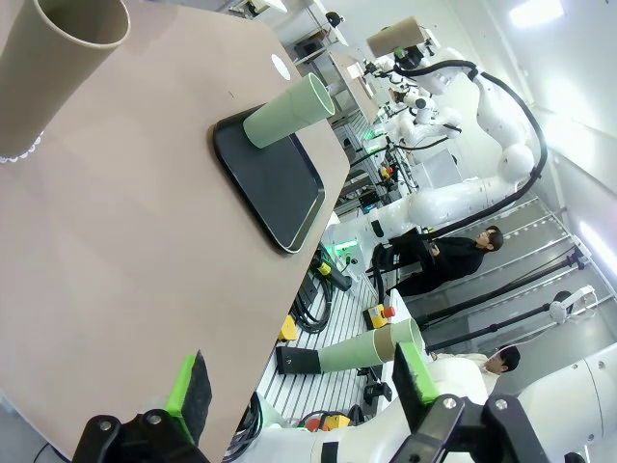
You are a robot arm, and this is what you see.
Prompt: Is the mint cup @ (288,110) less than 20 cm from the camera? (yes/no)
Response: no

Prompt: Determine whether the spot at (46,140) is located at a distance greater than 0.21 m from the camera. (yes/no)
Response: yes

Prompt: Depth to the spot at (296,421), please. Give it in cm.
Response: 65.8 cm

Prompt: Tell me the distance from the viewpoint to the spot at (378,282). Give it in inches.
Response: 54.1 in

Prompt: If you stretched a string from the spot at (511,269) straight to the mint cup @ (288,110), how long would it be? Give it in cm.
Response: 408.1 cm

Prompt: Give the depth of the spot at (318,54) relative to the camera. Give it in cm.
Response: 393.2 cm

